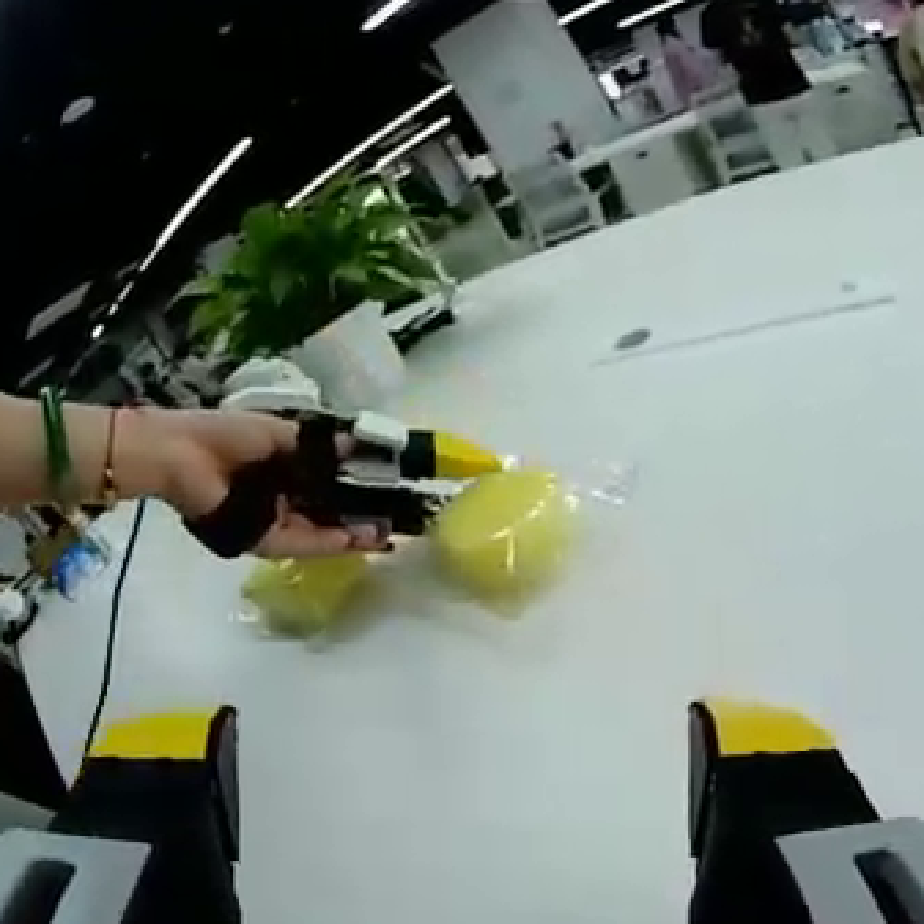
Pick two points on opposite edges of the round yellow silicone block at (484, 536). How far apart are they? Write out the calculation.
Real span ≈ 8.2 cm
Opposite edges: (434, 536), (571, 536)
Span in pixels = 571 − 434 = 137 px
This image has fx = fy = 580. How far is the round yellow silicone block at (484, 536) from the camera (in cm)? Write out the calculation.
Distance = focal length × real span ÷ span in pixels = 580 × 8.2 ÷ 137 = 34.7 cm
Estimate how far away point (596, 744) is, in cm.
21.3
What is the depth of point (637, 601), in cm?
27.0
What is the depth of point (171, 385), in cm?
545.3
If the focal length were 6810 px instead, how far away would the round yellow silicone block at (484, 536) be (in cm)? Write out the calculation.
Distance = focal length × real span ÷ span in pixels = 6810 × 8.2 ÷ 137 = 407.6 cm
